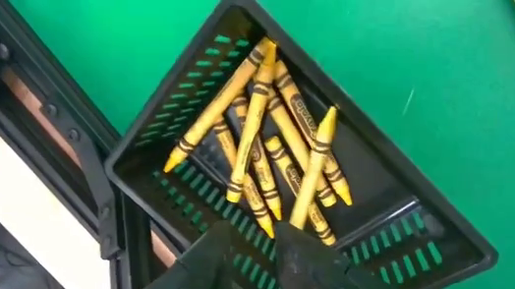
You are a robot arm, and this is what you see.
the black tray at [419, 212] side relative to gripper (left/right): right
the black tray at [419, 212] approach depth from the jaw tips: 5.5cm
